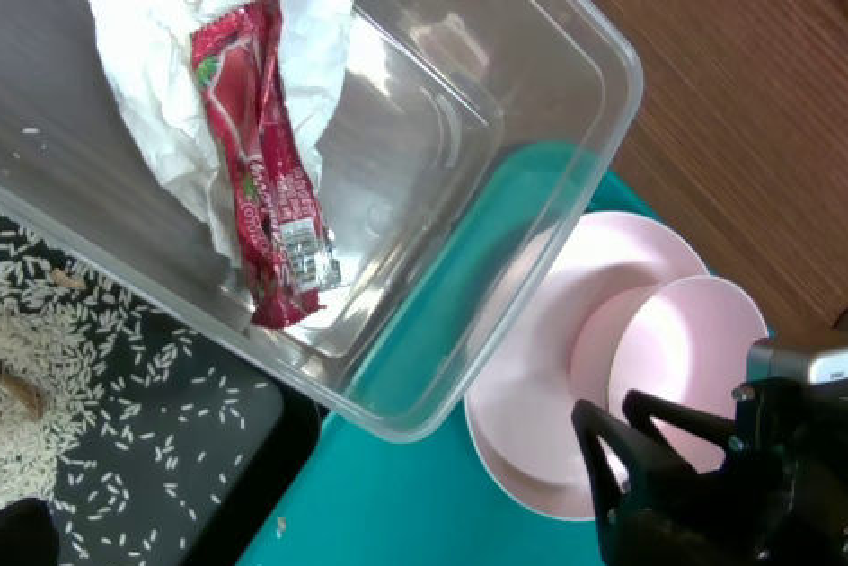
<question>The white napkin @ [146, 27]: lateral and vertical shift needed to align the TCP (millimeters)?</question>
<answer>Left 79 mm, up 77 mm.</answer>
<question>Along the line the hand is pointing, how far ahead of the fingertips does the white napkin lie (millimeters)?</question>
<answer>196 mm.</answer>
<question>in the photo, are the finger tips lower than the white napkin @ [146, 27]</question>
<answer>Yes.</answer>
